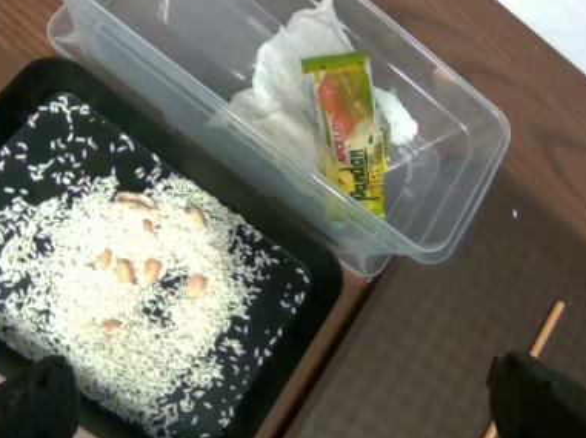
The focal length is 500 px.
Relative to the end effector, the yellow snack wrapper falls on the right.
Moving straight along its axis, the tool tip reaches the level of the white tissue @ [271, 105] after 32.7 cm.
Seen from the wrist camera, the white tissue @ [271, 105] is offset from the fingertips by 0.8 cm left.
